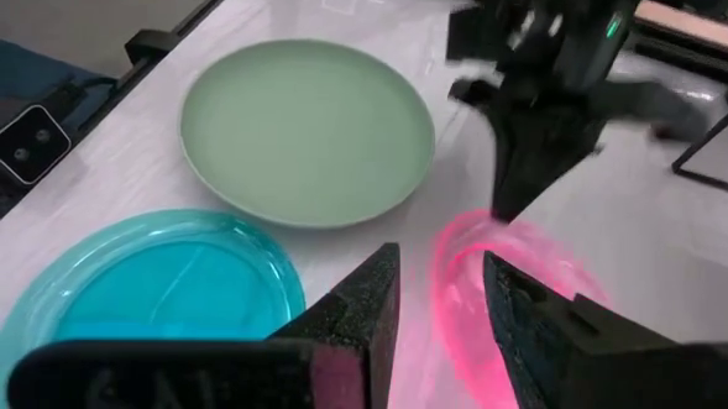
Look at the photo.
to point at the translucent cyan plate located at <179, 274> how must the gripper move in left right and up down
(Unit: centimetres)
left: 14.9 centimeters; down: 8.4 centimeters
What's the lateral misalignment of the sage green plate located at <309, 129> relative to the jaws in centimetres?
left: 8.6 centimeters
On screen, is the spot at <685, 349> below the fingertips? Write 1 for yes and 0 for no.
1
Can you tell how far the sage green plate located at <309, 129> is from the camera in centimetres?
33.7 centimeters
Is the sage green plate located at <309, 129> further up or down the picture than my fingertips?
up
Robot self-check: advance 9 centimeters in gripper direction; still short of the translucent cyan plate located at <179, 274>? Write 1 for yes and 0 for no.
1
